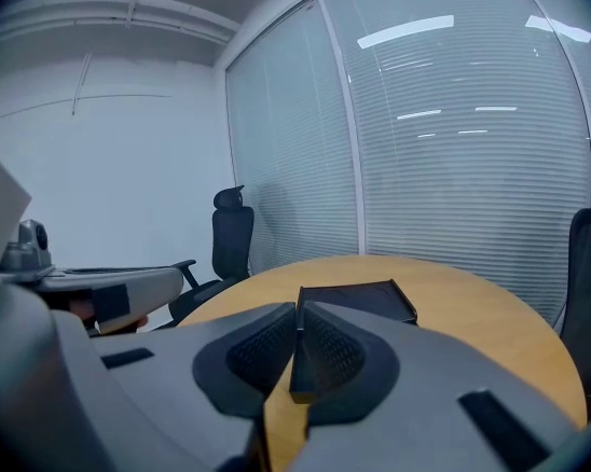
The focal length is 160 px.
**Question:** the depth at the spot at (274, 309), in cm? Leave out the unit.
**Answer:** 10.4

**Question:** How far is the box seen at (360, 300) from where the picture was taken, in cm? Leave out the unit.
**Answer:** 34.4

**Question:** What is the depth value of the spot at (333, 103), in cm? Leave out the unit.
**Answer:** 63.5

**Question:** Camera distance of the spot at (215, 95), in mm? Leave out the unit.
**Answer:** 1155

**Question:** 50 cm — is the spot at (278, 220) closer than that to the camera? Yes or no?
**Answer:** No

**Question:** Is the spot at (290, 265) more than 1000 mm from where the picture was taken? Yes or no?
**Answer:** No

